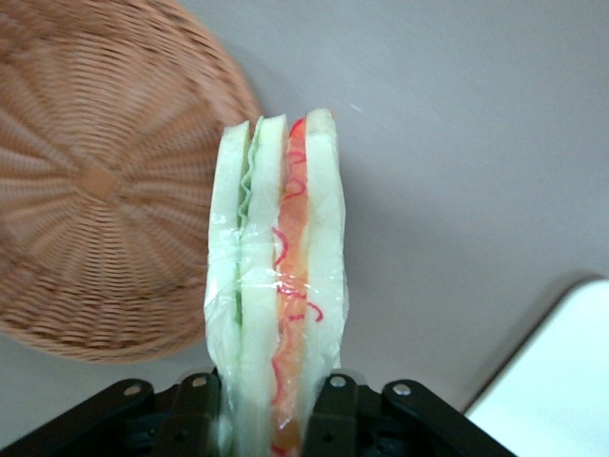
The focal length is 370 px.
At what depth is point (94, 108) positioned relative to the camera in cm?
29.0

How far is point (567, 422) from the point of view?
362 mm

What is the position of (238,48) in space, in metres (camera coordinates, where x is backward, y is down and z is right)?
(-0.282, -0.137, -0.050)

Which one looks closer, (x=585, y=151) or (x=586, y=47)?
(x=586, y=47)

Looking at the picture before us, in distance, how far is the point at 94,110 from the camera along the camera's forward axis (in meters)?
0.290

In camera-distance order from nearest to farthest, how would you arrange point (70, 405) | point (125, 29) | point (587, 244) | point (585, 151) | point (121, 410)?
1. point (121, 410)
2. point (125, 29)
3. point (585, 151)
4. point (587, 244)
5. point (70, 405)

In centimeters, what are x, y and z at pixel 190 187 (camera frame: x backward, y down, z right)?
(-30.4, -3.4, -9.3)

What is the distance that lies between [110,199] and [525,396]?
1.395 feet

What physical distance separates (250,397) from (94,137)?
270 millimetres

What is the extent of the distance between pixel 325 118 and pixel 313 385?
100 mm

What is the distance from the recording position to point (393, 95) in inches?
11.34

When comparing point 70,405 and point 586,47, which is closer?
point 586,47

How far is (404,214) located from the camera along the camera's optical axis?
1.031 feet

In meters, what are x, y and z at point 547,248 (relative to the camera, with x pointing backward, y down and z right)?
(-0.317, 0.017, 0.211)

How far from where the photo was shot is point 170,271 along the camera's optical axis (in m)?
0.326

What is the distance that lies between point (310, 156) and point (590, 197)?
0.287 m

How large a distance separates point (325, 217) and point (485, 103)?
229 millimetres

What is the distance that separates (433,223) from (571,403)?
9.16 inches

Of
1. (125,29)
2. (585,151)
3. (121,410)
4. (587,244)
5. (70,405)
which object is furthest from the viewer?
(70,405)

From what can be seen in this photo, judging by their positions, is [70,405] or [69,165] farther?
[70,405]

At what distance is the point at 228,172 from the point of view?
5.47 inches

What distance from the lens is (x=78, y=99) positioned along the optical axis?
11.37 inches

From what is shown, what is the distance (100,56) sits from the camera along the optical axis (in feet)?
0.916
